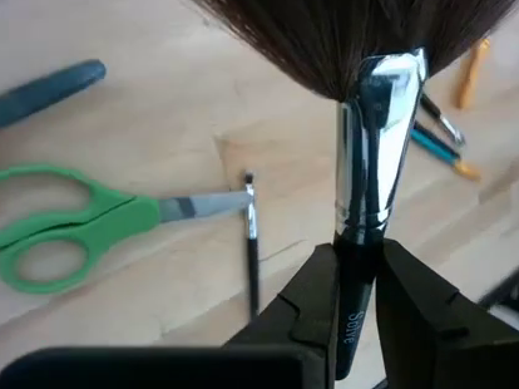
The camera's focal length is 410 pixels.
Suppose someone rolled the thin dark brush located at (252,254) directly at the large brush located at (379,134). Would it head toward the right or left of the photo?
=> Right
Which would a lidar pulse from the camera bounce back from later: the thin dark brush located at (252,254) or the large brush located at (379,134)?
=> The thin dark brush
If the thin dark brush located at (252,254) is dragged toward the large brush located at (379,134), which side of the thin dark brush located at (252,254) leads, right or left?
=> Right
Comparing closeness to the camera, which of these claims is a mistake: the thin dark brush located at (252,254) is nearer or the large brush located at (379,134) is nearer?
=> The thin dark brush is nearer
